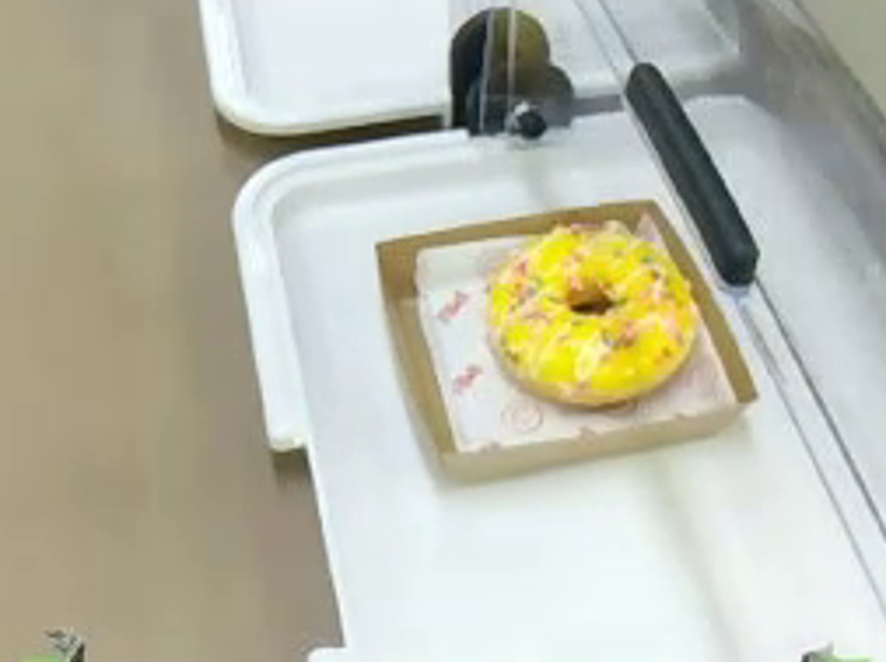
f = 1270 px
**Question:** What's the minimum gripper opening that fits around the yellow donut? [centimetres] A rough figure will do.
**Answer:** around 9 cm

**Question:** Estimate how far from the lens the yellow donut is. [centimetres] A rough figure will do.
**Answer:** around 56 cm

